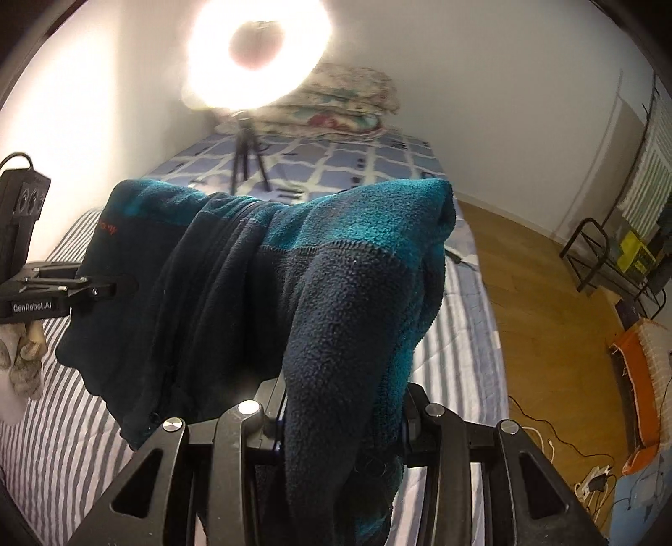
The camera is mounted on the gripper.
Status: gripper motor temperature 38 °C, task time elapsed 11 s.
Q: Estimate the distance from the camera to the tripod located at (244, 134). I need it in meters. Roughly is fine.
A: 0.48 m
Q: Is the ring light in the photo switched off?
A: No, it's switched on.
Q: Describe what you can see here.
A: Black grippers hold up a dark fleece garment with teal parts over a bed with striped and patterned bedding, with a bright ring light and folded quilts behind it.
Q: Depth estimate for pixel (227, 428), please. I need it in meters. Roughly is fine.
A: 0.06 m
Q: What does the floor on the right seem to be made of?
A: Wood or wood-look laminate.
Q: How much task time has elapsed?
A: The elapsed task time is 11 s.
